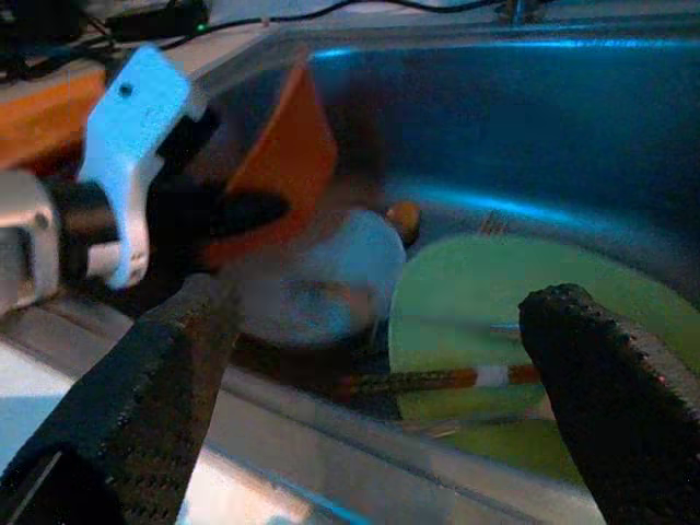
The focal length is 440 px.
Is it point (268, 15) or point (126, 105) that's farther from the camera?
Point (268, 15) sits farther back.
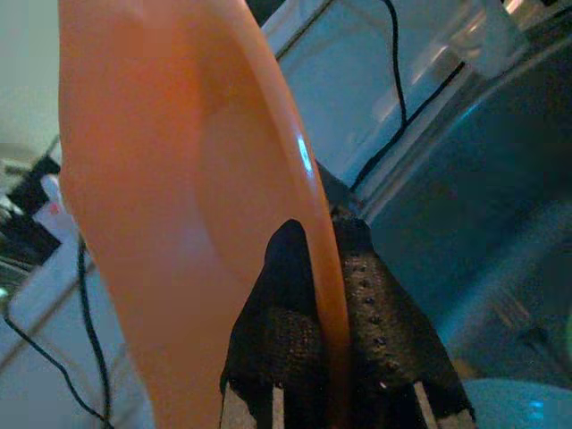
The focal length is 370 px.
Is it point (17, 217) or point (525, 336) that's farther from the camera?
Point (17, 217) sits farther back.
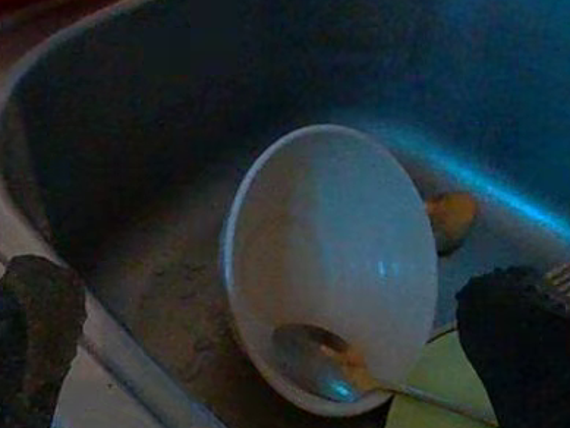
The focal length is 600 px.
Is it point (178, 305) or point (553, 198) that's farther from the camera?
Point (553, 198) sits farther back.
